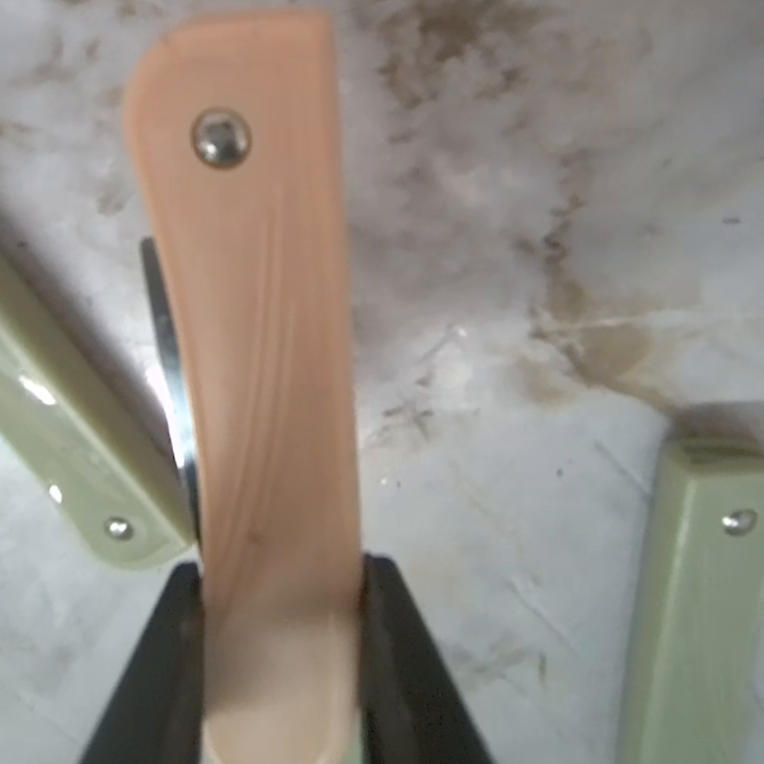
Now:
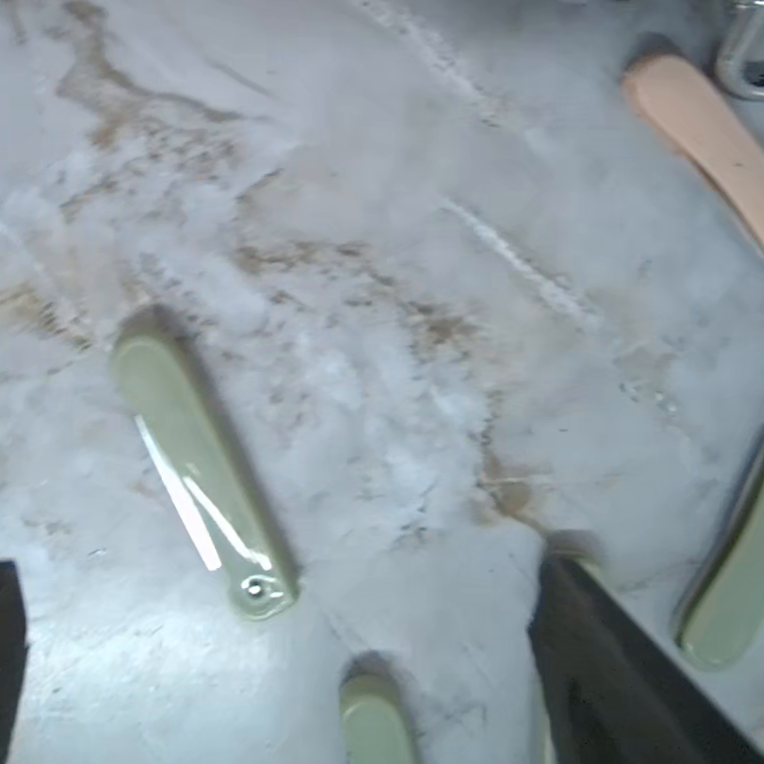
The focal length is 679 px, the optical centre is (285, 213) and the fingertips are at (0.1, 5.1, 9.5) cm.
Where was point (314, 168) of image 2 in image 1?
out of view
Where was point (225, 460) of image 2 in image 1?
[10, 332]
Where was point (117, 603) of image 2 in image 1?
out of view
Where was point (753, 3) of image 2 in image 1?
out of view
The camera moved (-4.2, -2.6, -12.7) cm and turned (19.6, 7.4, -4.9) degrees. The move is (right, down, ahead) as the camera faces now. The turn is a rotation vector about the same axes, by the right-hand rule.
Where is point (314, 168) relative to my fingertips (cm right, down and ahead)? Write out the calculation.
Same point in image 1: out of view, so can't triangulate
Depth by eye ≈ 22.9 cm
Right of the camera = (x − centre x) × depth / focal length = (314 − 285) × 22.9 / 679 = 1.0 cm
Down from the camera = (y − centre y) × depth / focal length = (168 − 213) × 22.9 / 679 = -1.5 cm
Offset = (right, down, depth) − fingertips = (1.0, -1.5, 22.9) − (0.1, 5.1, 9.5) = (0.9, -6.6, 13.4) cm
Between the fingers? no
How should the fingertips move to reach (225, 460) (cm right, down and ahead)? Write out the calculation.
Same point in image 1: (10, 332)
Lens distortion: small
Corrected for the turn = (10, 332) rotated by (-19.6, -7.4, 4.9) degrees = (-167, 582)
Shift in x = -167 − 225 = -392 px
Pixels from centre = -167 − 285 = -452 px
Depth = (focal length × move right − pixels from centre × move ahead) / shift = (679 × (-4.2) − (-452) × (-12.7)) / (-392) = (-2851.8 − 5740.4) / (-392) = -8592.2 / (-392) = 21.9 cm
Right of the camera ≈ -1.9 cm
Down from the camera ≈ 7.5 cm
Offset = (right, down, depth) − fingertips = (-1.9, 7.5, 21.9) − (0.1, 5.1, 9.5) = (-2.0, 2.4, 12.4) cm
Between the fingers? no
